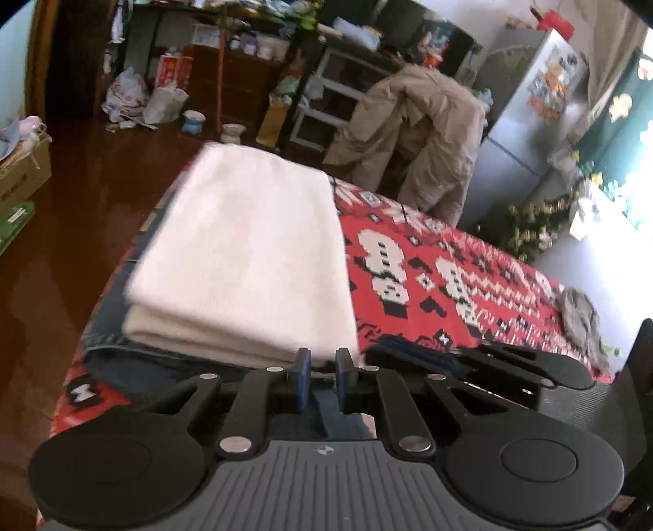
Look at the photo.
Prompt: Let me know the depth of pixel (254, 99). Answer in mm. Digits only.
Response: 1384

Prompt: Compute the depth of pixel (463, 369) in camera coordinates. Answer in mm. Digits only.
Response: 160

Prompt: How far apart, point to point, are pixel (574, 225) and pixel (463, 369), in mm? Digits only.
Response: 1579

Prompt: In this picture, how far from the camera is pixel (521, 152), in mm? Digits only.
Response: 1338

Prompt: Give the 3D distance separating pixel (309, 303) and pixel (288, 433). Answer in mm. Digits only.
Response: 87

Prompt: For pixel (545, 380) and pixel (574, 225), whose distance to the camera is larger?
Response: pixel (574, 225)

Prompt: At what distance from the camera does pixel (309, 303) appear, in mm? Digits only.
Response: 197

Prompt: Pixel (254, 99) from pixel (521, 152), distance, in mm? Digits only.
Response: 1515

